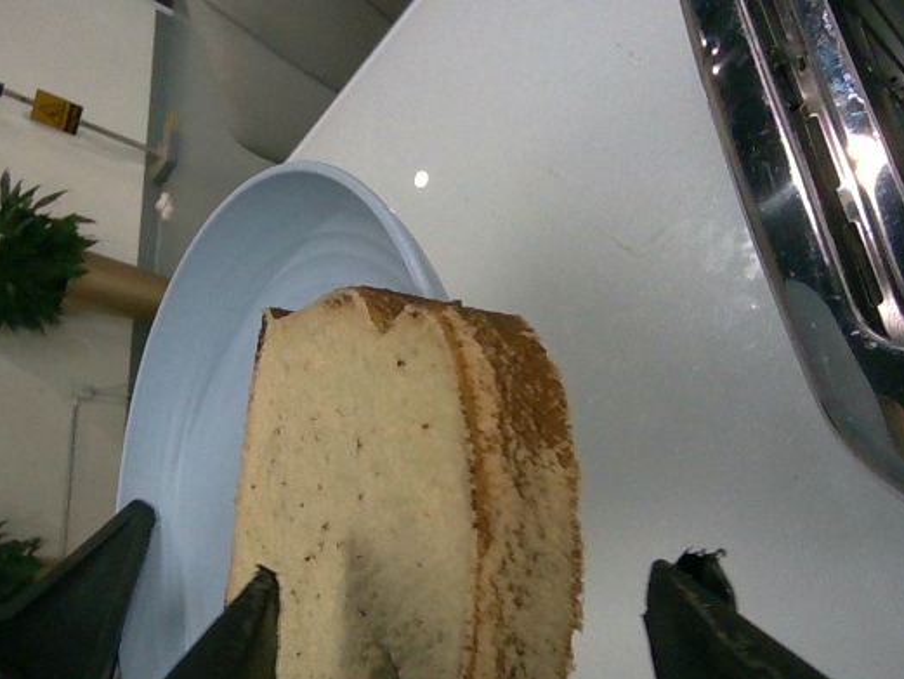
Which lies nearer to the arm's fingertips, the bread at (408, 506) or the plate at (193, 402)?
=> the bread
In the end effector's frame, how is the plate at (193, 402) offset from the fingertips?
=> left: 79 mm, then down: 57 mm, then forward: 161 mm
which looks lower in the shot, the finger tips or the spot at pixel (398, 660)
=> the spot at pixel (398, 660)
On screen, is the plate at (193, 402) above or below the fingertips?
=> above
